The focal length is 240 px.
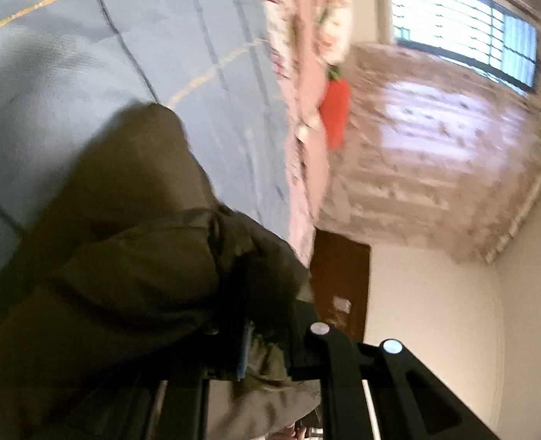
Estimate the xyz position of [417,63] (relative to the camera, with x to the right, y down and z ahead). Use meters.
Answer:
(0.800, -0.841, 0.891)

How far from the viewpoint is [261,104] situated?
0.479 meters

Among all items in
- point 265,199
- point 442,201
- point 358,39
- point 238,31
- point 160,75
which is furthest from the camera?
point 442,201

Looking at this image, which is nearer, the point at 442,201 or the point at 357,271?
the point at 442,201

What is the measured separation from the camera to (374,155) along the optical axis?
1459 millimetres

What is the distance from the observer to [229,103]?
350 mm

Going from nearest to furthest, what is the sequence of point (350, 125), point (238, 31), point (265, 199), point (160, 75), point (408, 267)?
point (160, 75), point (238, 31), point (265, 199), point (350, 125), point (408, 267)

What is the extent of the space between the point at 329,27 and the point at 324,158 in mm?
728

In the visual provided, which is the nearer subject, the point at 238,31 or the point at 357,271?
the point at 238,31

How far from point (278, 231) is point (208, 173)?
48.1 cm

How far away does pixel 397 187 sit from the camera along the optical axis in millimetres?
1584

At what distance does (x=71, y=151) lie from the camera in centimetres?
12.1

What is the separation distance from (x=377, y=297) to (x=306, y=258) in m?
0.742

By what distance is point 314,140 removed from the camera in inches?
41.87

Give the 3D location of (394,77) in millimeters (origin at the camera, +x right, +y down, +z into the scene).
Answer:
(692, -785, 1012)

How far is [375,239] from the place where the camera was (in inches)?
81.26

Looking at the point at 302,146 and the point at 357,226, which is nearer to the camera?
the point at 302,146

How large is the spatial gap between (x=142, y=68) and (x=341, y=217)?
194.1 cm

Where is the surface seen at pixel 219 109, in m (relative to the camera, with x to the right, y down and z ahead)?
(-0.075, -0.167, 0.325)

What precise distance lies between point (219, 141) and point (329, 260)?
6.086ft

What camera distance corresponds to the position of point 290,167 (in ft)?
2.937

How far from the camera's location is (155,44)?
17.3 centimetres

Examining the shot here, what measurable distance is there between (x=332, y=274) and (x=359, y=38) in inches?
69.15
